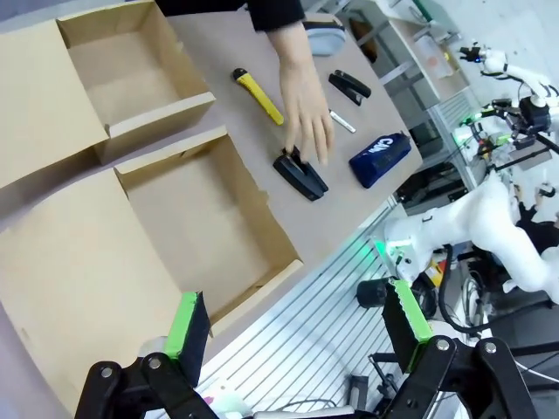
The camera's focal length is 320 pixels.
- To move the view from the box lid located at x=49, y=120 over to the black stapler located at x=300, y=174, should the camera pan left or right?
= right
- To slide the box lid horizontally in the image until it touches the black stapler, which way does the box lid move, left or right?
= right
